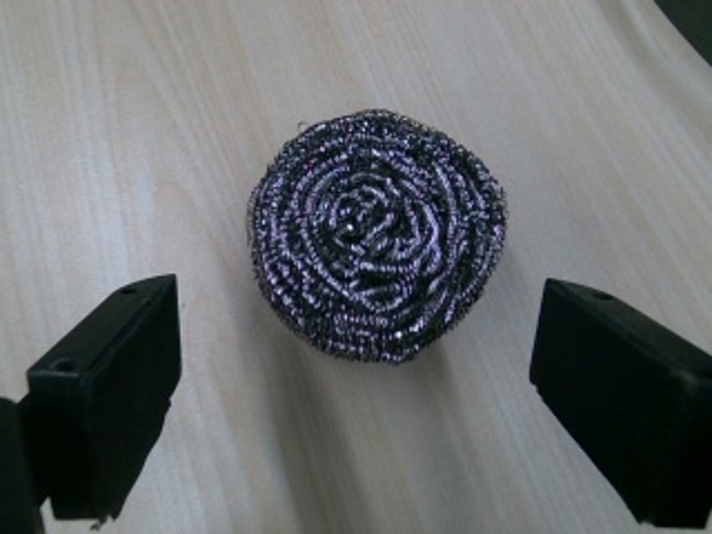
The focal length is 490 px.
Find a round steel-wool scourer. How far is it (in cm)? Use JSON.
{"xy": [377, 214], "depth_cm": 10.4}
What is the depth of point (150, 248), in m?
0.14
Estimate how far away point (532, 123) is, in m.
0.15
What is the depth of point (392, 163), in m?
0.11
